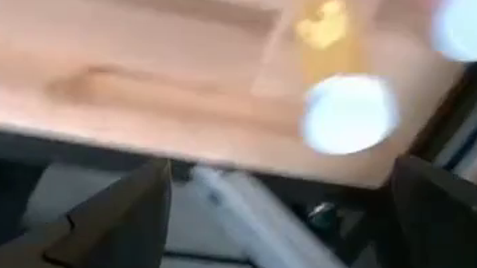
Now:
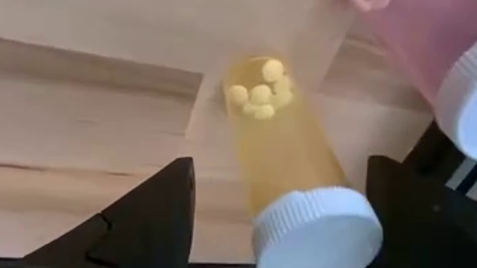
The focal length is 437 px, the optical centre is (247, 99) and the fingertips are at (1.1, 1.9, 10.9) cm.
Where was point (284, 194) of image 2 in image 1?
[326, 78]
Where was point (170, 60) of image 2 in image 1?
out of view
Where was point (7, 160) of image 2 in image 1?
[135, 67]
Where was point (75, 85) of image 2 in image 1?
[185, 15]
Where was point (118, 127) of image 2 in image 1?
[213, 50]
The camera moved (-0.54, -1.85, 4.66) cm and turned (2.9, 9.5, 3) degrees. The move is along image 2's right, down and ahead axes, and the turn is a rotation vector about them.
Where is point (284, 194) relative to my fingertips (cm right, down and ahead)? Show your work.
In image 1: (326, 78)
Lens distortion: small
With the camera's turn undone = (326, 78) rotated by (-2.9, -9.5, -3) degrees = (252, 98)
Shift in y = 98 - 194 = -96 px
Pixels from centre = 98 - 99 = -1 px
Depth = (focal length * move down - pixels from centre * move ahead) / shift = (437 * (-1.85) - (-1) * 4.66) / (-96) = (-808.45 - (-4.66)) / (-96) = -803.79 / (-96) = 8.4 cm
Right of the camera = (x - centre x) * depth / focal length = (284 - 247) * 8.4 / 437 = 0.7 cm
Down from the camera = (y - centre y) * depth / focal length = (194 - 99) * 8.4 / 437 = 1.8 cm
Offset = (right, down, depth) - fingertips = (0.7, 1.8, 8.4) - (1.1, 1.9, 10.9) = (-0.4, -0.1, -2.5) cm
Is that point where the fingertips would close? yes
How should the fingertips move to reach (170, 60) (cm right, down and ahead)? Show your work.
In image 1: out of view, so can't triangulate
Estimated depth: about 12.5 cm
Right of the camera = (x - centre x) * depth / focal length = (170 - 247) * 12.5 / 437 = -2.2 cm
Down from the camera = (y - centre y) * depth / focal length = (60 - 99) * 12.5 / 437 = -1.1 cm
Offset = (right, down, depth) - fingertips = (-2.2, -1.1, 12.5) - (1.1, 1.9, 10.9) = (-3.3, -3.0, 1.6) cm
Is that point where the fingertips would close? no
